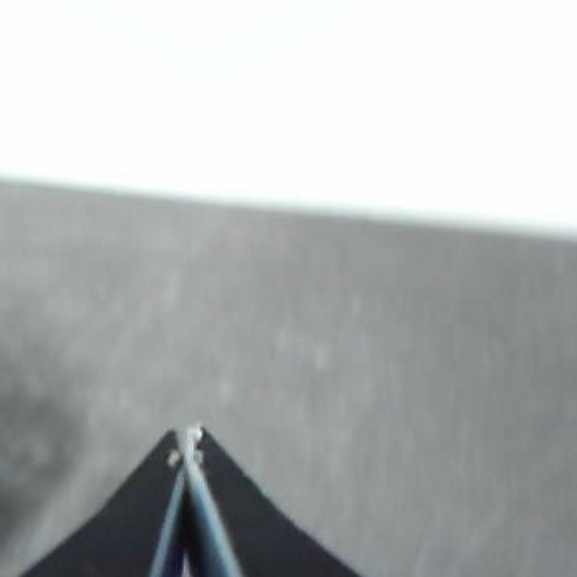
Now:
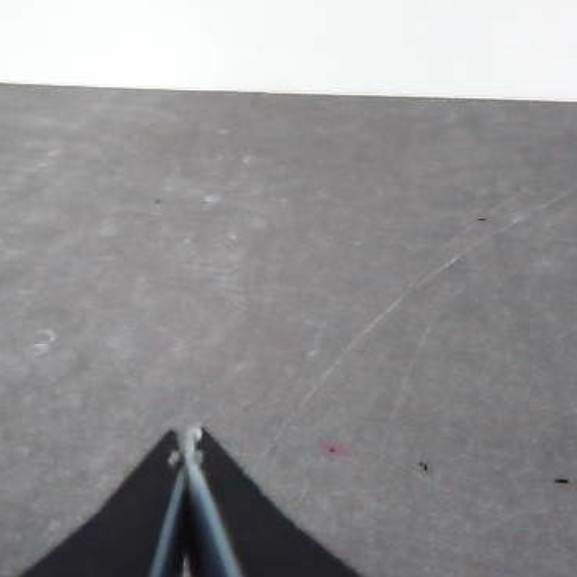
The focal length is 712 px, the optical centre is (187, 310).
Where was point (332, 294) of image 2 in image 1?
[441, 495]
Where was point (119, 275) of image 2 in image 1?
[240, 450]
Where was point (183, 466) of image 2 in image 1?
on the gripper
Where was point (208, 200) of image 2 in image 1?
[321, 359]
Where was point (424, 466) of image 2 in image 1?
out of view
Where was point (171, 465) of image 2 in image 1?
on the gripper
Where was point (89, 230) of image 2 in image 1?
[211, 390]
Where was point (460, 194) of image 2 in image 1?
[572, 370]
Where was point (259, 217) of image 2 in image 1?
[370, 386]
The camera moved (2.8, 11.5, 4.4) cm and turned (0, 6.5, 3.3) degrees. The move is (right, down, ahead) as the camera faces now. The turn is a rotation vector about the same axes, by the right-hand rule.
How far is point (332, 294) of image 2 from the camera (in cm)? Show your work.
Match in image 1: (441, 495)
Lens distortion: small
With the camera's turn undone = (441, 495) rotated by (0, -6.5, -3.3) degrees = (363, 477)
Parallax in y = 477 − 294 = 183 px
Pixels from centre = 477 − 310 = 167 px
Depth = (focal length × move down − pixels from centre × move ahead) ÷ parallax = (712 × 11.5 − 167 × 4.4) ÷ 183 = (8188 − 734.8) ÷ 183 = 7453.2 ÷ 183 = 40.7 cm
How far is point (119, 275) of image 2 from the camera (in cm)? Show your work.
Match in image 1: (240, 450)
Lens distortion: small
With the camera's turn undone = (240, 450) rotated by (0, -6.5, -3.3) degrees = (167, 449)
Parallax in y = 449 − 275 = 174 px
Pixels from centre = 449 − 310 = 139 px
Depth = (focal length × move down − pixels from centre × move ahead) ÷ parallax = (712 × 11.5 − 139 × 4.4) ÷ 174 = (8188 − 611.6) ÷ 174 = 7576.4 ÷ 174 = 43.5 cm
